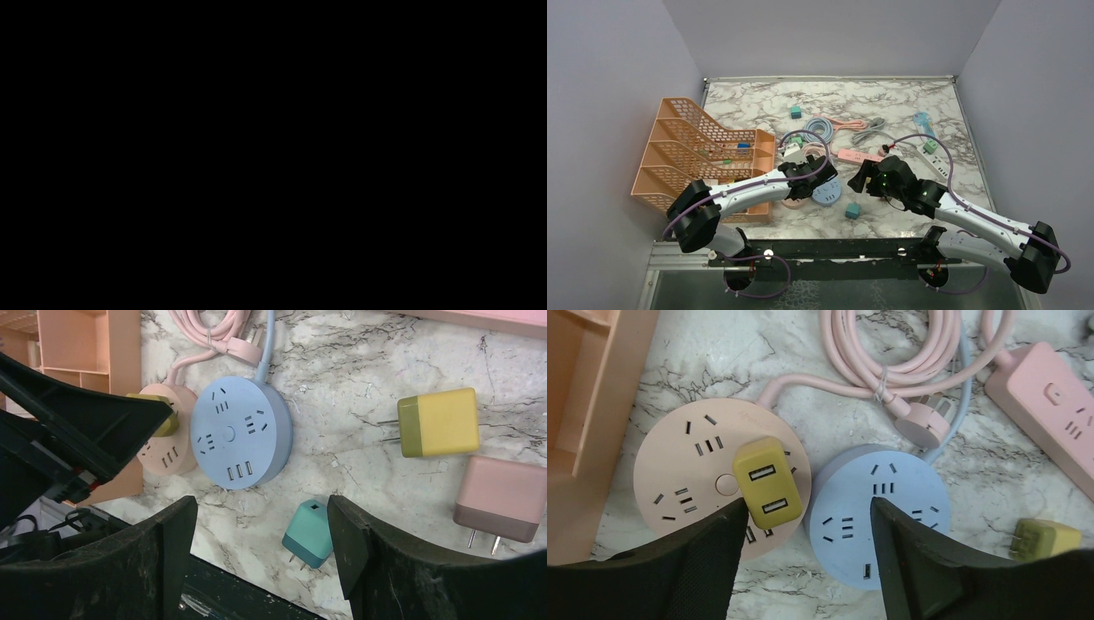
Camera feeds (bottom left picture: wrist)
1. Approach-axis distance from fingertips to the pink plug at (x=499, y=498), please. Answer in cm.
The pink plug at (x=499, y=498): 0.9cm.
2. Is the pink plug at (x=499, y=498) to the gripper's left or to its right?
The pink plug at (x=499, y=498)? right.
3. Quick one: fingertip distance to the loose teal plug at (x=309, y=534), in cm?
About 10.3cm from the loose teal plug at (x=309, y=534).
